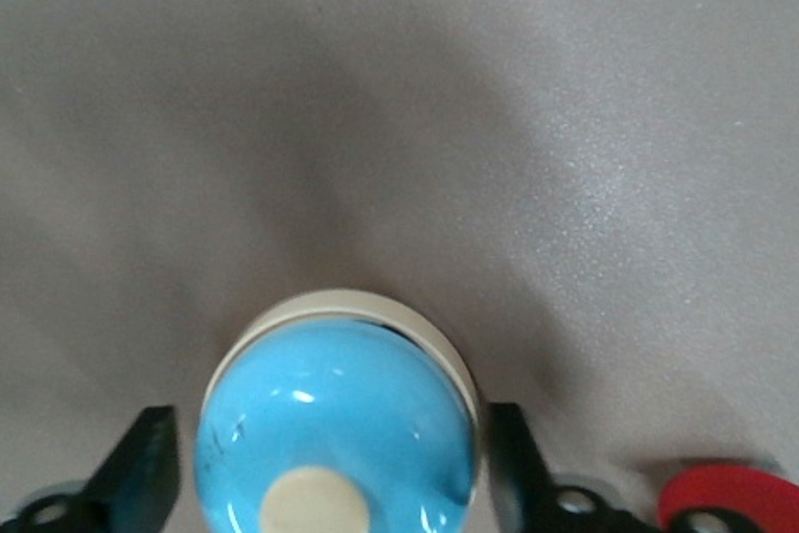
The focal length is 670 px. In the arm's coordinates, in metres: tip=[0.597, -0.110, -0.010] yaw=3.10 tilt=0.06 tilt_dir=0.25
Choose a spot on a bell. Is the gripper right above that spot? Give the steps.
Bell: at (337, 432)
Going straight down, the gripper lands at: (331, 427)
Error right in the image ≈ 0.006 m
Error up in the image ≈ 0.020 m
Image right, in the arm's axes = (cos(yaw), sin(yaw)) = (cos(3.10), sin(3.10)) = (-0.999, 0.042)
Image up, in the arm's axes = (-sin(yaw), cos(yaw)) = (-0.042, -0.999)
Move = error right * image right + error up * image up = 0.006 * (-0.999, 0.042) + 0.020 * (-0.042, -0.999) = (-0.007, -0.020) m
Target = tip + move = (0.597, -0.110) + (-0.007, -0.020) = (0.590, -0.130) m
Length of the move = sqrt((-0.007)^2 + (-0.020)^2) = 0.021 m
Lined up (within 0.02 m)? 0.021 >= 0.02, so no
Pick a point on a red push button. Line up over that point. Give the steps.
Red push button: at (798, 521)
Going straight down, the gripper lands at: (331, 427)
Error right in the image ≈ 0.097 m
Error up in the image ≈ -0.005 m
Image right, in the arm's axes = (cos(yaw), sin(yaw)) = (cos(3.10), sin(3.10)) = (-0.999, 0.042)
Image up, in the arm's axes = (-sin(yaw), cos(yaw)) = (-0.042, -0.999)
Move = error right * image right + error up * image up = 0.097 * (-0.999, 0.042) + (-0.005) * (-0.042, -0.999) = (-0.097, 0.009) m
Target = tip + move = (0.597, -0.110) + (-0.097, 0.009) = (0.500, -0.101) m
Length of the move = sqrt((-0.097)^2 + 0.009^2) = 0.097 m
Lined up already (within 0.02 m)? 0.097 >= 0.02, so no
